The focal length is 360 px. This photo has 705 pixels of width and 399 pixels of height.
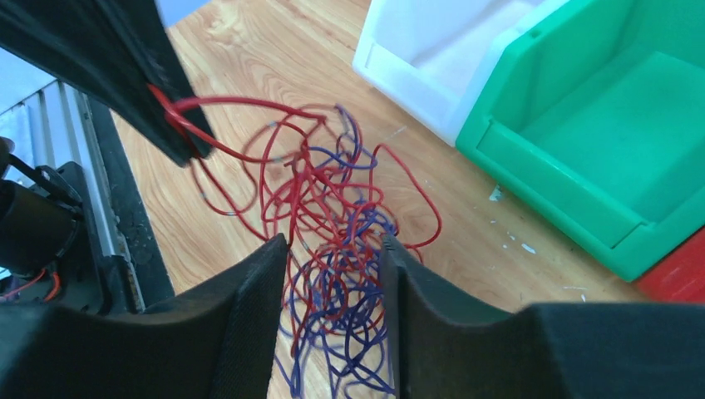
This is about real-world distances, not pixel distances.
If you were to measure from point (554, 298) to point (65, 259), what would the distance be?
0.376m

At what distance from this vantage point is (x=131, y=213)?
1.156ft

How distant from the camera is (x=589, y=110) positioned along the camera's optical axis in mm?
250

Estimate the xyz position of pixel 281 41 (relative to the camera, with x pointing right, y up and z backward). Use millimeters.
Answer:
(-76, 176, -401)

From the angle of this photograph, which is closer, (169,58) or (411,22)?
(169,58)

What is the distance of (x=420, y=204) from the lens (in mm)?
252

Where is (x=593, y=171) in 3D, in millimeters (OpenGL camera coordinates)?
(157, 17, -228)

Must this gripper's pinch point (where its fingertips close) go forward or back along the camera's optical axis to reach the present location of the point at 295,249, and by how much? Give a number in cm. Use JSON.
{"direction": "back", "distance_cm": 2.6}

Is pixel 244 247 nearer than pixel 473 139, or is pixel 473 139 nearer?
pixel 473 139

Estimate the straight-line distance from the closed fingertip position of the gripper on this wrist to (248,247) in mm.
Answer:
144

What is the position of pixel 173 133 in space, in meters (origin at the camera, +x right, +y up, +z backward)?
(-0.051, 0.019, -0.103)

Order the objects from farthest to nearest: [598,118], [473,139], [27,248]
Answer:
[27,248]
[598,118]
[473,139]

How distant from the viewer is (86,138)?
415 millimetres

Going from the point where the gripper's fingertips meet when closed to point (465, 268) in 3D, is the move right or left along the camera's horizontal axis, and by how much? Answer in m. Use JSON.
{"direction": "right", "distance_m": 0.078}

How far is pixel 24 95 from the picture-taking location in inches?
19.55

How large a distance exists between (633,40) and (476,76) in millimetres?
147

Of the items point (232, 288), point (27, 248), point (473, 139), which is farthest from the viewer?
point (27, 248)

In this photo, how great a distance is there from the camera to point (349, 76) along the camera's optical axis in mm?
340

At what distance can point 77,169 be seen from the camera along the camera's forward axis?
37.3 centimetres

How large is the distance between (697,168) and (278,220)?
273 millimetres

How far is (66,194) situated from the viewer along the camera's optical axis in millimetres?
331

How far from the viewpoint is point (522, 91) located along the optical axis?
219 millimetres

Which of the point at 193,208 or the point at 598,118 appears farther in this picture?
the point at 193,208

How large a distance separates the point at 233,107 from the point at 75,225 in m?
0.178

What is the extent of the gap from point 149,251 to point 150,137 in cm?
25.5

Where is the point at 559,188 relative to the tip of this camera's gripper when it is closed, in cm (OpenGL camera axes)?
(11.8, 2.4, -4.0)

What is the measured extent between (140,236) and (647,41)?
0.447 meters
